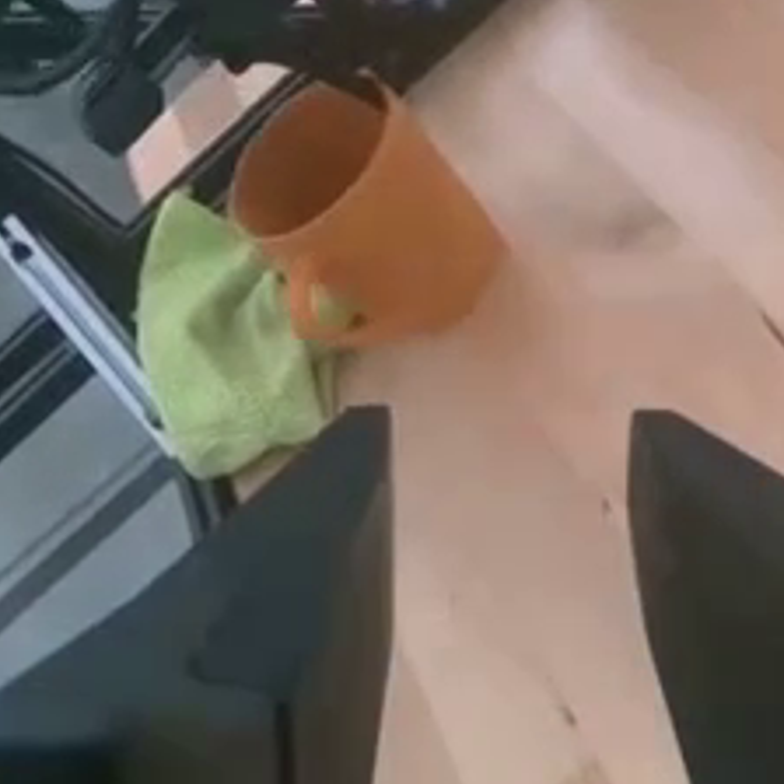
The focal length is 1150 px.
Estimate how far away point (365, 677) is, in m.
0.083
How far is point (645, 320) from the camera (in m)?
0.459
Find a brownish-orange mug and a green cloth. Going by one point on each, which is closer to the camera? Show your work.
Brownish-orange mug: at (372, 229), depth ~ 44.9 cm
Green cloth: at (232, 369), depth ~ 53.8 cm
Comparison: 44.9 < 53.8
Closer: brownish-orange mug
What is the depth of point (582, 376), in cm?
46.3
